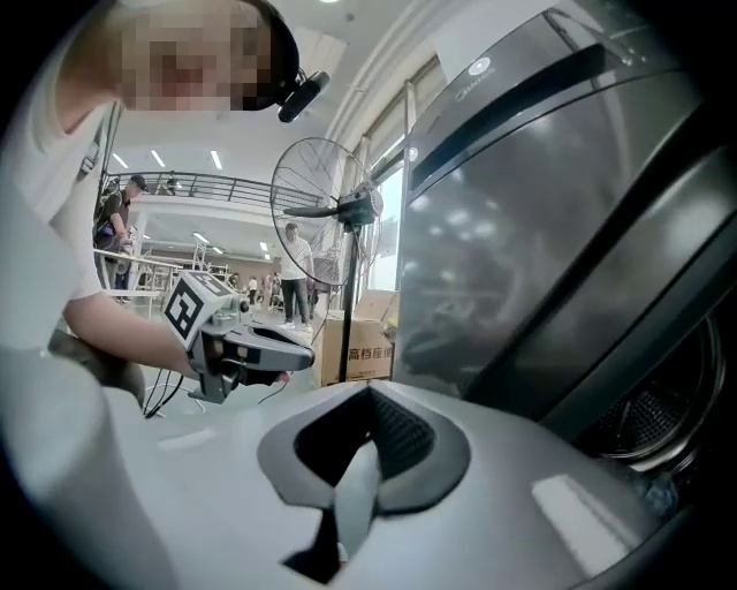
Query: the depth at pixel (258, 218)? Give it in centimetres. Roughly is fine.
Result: Estimated at 401cm.
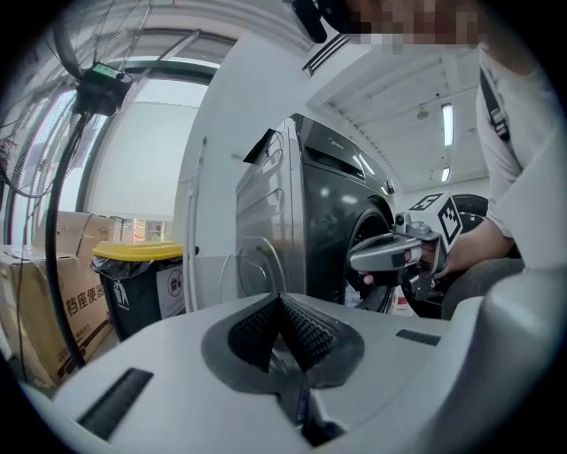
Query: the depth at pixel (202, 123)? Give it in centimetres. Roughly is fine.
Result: Estimated at 75cm.
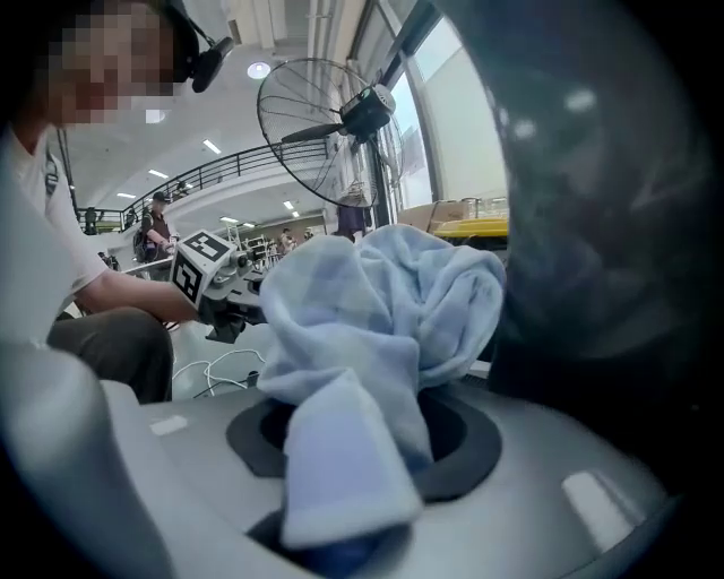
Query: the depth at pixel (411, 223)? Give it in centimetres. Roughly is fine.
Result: Estimated at 108cm.
